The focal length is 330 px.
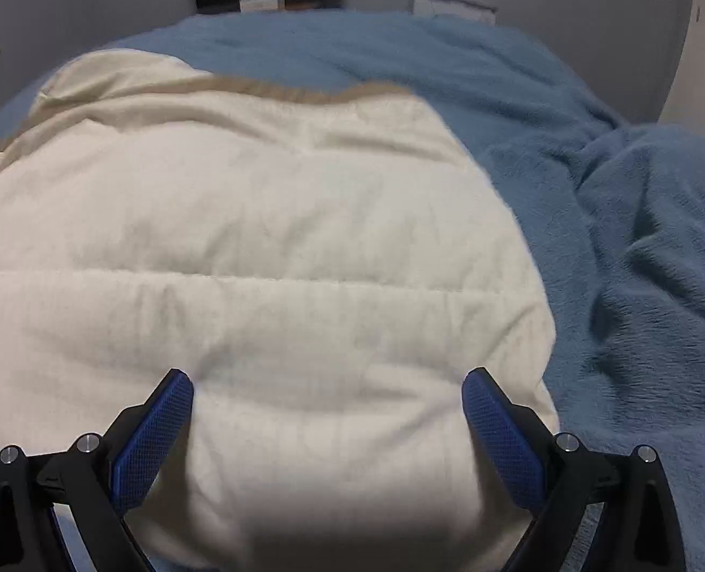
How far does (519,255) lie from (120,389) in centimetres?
17.5

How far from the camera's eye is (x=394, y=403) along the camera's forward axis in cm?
10.3

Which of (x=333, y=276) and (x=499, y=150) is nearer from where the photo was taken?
(x=333, y=276)

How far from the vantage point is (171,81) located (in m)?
0.179

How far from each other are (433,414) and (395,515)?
3.6 cm

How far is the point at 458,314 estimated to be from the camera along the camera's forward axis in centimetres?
11.8

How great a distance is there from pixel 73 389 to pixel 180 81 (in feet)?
0.700

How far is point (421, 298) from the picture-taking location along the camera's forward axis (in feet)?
0.392

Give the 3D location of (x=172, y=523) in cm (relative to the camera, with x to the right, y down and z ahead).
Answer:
(-5.8, 7.9, 7.5)

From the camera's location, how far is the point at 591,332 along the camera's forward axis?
0.487 ft

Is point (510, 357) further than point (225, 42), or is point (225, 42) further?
point (225, 42)

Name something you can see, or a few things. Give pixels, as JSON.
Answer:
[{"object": "blanket", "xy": [654, 265]}, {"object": "jacket", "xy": [235, 275]}]

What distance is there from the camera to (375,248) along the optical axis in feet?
0.422

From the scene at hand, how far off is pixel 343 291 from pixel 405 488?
72 millimetres

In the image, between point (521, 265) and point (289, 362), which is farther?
point (521, 265)

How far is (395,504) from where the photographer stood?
8.6 cm

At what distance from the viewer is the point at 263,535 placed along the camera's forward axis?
7.9cm

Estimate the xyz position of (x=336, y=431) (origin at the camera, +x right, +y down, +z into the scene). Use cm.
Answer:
(-0.5, 4.6, 9.8)
